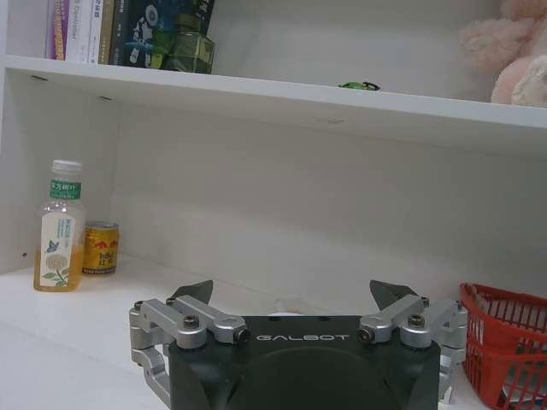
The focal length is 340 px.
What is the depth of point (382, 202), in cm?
58.2
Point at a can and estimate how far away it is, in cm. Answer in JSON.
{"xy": [101, 248], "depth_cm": 59.0}
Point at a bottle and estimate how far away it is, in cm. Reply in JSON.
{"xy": [60, 226], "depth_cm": 50.3}
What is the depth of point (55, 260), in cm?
50.9
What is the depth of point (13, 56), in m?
0.489
